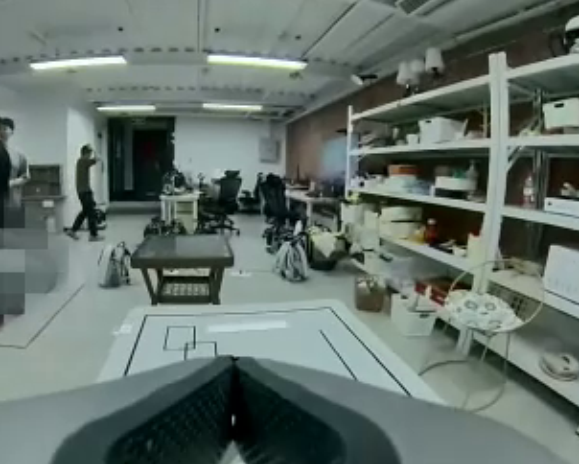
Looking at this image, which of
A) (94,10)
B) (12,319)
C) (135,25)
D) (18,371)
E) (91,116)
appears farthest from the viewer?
(91,116)

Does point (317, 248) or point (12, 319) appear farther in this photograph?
point (317, 248)

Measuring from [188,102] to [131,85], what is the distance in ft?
3.741

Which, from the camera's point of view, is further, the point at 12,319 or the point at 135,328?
the point at 12,319

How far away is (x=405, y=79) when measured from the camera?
2457 mm

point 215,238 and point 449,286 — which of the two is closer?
point 215,238

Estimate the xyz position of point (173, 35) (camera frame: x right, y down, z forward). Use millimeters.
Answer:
(-1349, -2427, 2940)

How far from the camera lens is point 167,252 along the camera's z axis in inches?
66.06

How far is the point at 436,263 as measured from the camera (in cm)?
261.9

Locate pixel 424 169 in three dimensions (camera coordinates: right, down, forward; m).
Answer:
(1.435, -0.640, 2.963)

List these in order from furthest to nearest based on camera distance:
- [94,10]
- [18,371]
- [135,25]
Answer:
[135,25] > [94,10] > [18,371]

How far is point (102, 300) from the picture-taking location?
2.222 meters

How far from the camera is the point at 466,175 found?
2.167 meters

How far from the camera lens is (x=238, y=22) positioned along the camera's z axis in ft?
9.143

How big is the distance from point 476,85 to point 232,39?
285.8cm

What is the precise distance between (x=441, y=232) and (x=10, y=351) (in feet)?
12.171

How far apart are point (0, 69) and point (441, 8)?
5.491 metres

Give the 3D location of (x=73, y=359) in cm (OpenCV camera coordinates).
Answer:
(-129.7, 81.4, 141.2)

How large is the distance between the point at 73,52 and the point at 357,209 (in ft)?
14.106

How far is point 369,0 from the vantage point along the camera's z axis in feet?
6.784

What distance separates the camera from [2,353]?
1259 millimetres

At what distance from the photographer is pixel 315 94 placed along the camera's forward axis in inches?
200.70

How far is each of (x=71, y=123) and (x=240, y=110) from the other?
3.219 metres
